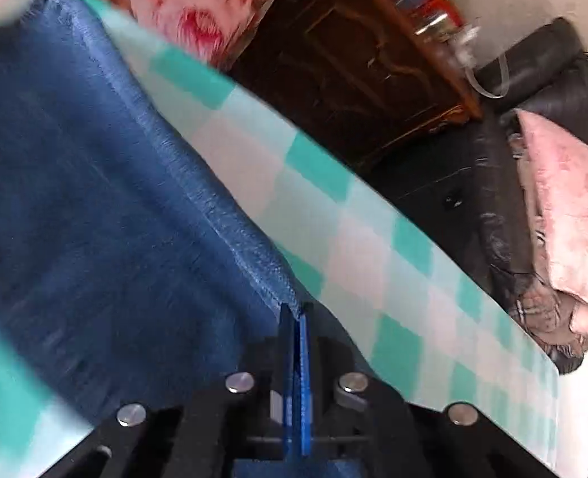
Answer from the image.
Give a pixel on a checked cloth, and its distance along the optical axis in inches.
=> 358,224, 9.9 inches
